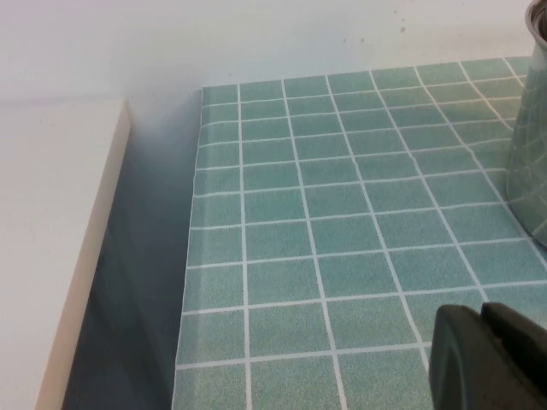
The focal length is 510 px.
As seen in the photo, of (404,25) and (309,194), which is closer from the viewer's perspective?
(309,194)

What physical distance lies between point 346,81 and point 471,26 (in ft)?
0.468

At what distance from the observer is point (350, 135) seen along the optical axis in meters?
0.487

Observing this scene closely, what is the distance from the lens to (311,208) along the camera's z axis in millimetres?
407

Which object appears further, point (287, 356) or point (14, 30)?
point (14, 30)

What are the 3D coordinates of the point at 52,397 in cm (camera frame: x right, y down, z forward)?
(-13.2, 11.3, 31.7)

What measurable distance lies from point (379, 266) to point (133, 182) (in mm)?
393

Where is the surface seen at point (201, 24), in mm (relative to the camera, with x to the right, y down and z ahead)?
(-72, -196, 542)

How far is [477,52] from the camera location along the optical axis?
577mm

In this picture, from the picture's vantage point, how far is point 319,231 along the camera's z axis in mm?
386

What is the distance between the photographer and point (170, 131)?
61.6cm

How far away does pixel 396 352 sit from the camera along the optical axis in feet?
0.983

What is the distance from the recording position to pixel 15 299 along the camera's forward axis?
37.3 centimetres

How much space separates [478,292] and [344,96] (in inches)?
11.24

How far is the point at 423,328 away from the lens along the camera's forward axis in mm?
311

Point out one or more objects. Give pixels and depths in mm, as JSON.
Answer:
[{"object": "white board", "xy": [51, 240], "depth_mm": 419}]

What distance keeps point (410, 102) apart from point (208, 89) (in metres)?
0.223

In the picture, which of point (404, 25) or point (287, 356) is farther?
point (404, 25)
